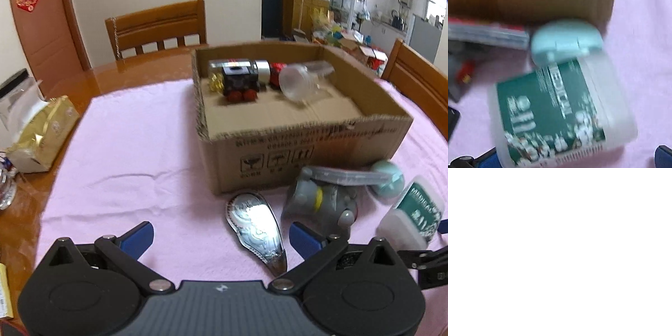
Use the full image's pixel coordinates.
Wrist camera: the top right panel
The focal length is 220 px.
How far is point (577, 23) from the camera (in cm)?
17.7
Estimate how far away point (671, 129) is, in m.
0.164
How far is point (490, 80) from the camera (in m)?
0.174
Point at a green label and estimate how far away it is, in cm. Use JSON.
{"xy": [560, 117], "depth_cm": 12.1}
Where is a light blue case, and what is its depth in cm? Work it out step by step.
Position in the image: (566, 43)
Edges: (530, 49), (599, 31)
Apparent size = √((599 − 530)² + (49 − 31)²) = 71 px
Actual size ≈ 5.8 cm
Distance = focal length × actual size / apparent size = 220 × 5.8 / 71 = 18.0 cm
